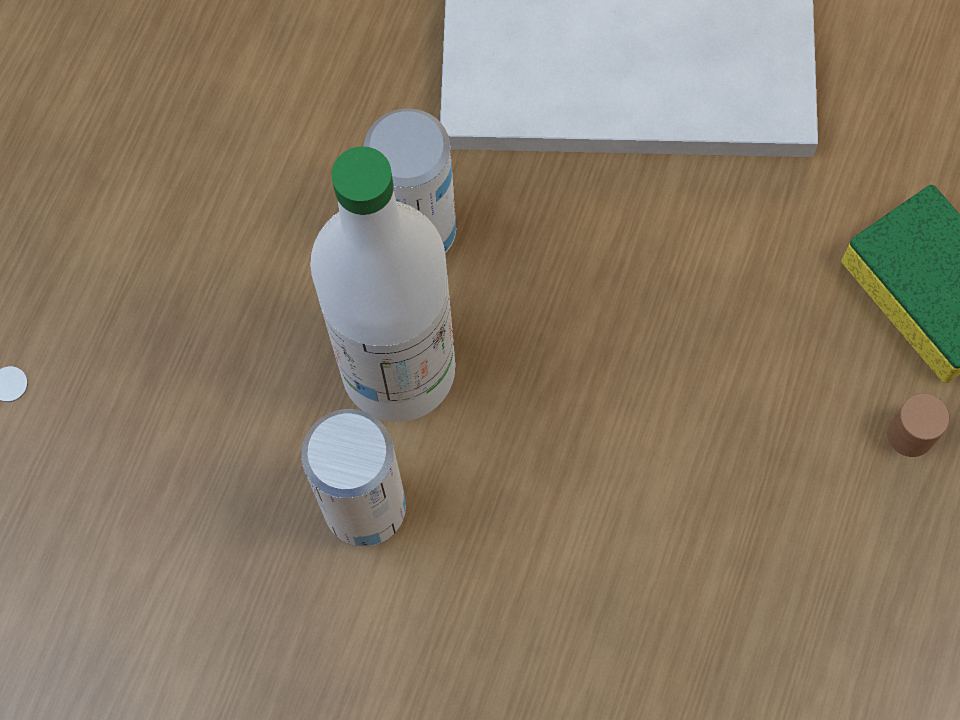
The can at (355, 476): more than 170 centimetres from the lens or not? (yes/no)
no
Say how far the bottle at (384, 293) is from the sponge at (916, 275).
I get 38.2 centimetres.
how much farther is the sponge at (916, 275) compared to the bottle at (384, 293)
Around 18.1 centimetres, I think.
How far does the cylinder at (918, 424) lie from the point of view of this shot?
Around 108.0 centimetres.
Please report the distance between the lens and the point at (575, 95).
118.0 centimetres.
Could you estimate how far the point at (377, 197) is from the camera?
The point at (377, 197) sits about 85.4 centimetres away.
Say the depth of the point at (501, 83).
Close to 118.4 centimetres.
